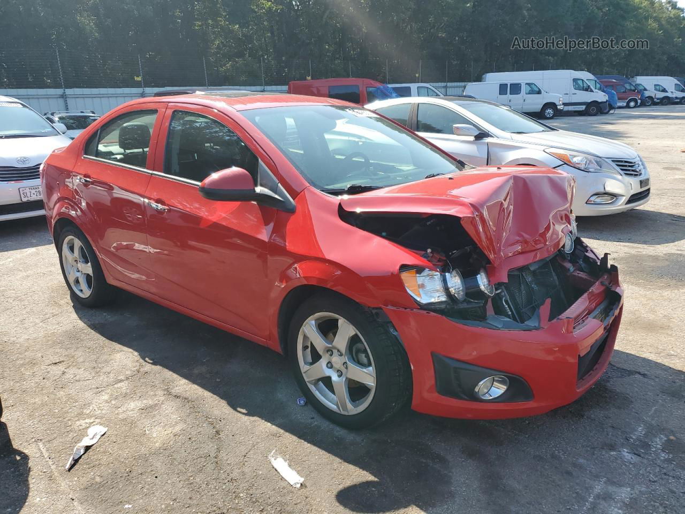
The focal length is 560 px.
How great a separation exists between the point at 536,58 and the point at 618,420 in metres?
49.0

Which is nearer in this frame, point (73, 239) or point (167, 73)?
point (73, 239)

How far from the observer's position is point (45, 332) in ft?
13.9

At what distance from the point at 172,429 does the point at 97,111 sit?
23680mm

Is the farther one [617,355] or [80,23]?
[80,23]

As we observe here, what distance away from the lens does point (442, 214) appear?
2.55 m

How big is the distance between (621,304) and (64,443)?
311cm

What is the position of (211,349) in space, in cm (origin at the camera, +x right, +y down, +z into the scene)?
(-91, 65, 391)

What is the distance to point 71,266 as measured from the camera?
184 inches

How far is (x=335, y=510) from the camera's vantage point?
239cm

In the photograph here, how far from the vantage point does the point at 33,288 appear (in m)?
5.21

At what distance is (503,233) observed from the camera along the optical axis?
267 cm

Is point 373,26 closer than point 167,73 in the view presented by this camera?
No

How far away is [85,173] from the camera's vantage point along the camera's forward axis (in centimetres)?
426

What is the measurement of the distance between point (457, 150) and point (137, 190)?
4677 mm

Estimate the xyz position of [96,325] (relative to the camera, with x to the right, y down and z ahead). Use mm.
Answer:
(-1918, 532, 4363)

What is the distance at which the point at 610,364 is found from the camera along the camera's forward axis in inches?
139

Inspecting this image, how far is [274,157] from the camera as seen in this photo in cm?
314

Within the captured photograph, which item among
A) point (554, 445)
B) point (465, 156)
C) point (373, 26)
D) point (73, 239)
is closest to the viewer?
point (554, 445)

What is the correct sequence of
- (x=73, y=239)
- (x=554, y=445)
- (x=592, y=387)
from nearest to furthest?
1. (x=554, y=445)
2. (x=592, y=387)
3. (x=73, y=239)

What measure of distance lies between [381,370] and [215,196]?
125 centimetres

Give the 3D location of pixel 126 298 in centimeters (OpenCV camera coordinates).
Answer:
(-188, 36, 487)

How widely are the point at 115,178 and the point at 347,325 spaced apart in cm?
224
